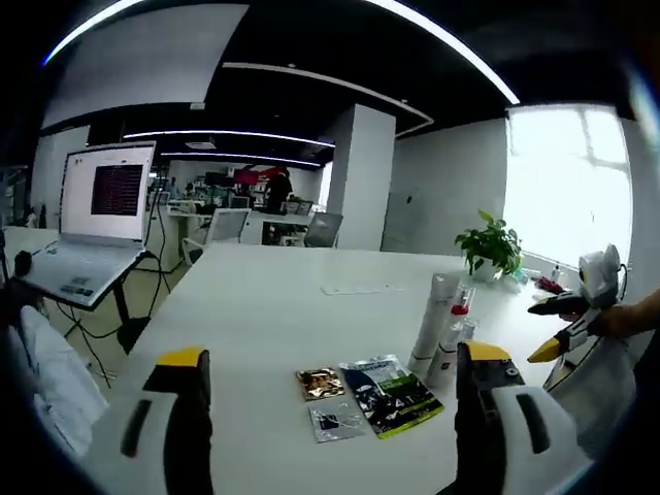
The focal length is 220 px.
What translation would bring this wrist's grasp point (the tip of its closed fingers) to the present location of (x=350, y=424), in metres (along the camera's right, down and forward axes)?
(0.024, 0.179, 0.089)

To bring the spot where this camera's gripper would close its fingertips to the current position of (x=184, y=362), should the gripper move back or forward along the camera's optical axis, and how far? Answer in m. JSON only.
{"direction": "back", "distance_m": 0.055}

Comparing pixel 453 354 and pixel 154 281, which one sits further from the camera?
pixel 154 281

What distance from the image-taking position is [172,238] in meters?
2.049

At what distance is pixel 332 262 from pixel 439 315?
700mm

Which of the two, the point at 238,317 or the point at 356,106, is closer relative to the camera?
the point at 238,317

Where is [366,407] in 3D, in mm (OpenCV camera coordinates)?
(46, 224, 241)

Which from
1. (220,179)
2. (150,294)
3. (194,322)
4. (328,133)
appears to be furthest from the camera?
(220,179)

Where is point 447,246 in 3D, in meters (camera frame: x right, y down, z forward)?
(1.614, -0.007, 2.810)

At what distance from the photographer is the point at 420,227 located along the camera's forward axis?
330.3 centimetres

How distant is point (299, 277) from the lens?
0.733m

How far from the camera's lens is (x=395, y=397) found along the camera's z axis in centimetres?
25.9

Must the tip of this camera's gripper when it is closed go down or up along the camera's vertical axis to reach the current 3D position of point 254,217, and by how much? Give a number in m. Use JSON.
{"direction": "up", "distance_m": 0.412}

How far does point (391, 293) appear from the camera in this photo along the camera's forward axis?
694mm

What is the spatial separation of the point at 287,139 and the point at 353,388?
5155 millimetres

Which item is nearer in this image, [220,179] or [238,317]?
[238,317]

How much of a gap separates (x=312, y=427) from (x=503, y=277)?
117.9cm

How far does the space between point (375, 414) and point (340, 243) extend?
2.914 metres

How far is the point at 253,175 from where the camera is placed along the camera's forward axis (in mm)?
4381

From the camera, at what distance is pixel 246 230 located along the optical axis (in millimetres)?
2234

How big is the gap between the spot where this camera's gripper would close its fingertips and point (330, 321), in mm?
379

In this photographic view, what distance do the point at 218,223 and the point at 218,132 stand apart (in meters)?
3.314

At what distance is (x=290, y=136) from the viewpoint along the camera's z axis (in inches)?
169.99

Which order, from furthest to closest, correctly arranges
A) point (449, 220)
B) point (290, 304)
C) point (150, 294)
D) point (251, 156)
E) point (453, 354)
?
1. point (251, 156)
2. point (449, 220)
3. point (150, 294)
4. point (290, 304)
5. point (453, 354)

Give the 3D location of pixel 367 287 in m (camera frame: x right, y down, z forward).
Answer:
(0.115, 0.135, 0.728)

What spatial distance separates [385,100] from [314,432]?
351.0 centimetres

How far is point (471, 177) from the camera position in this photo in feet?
7.903
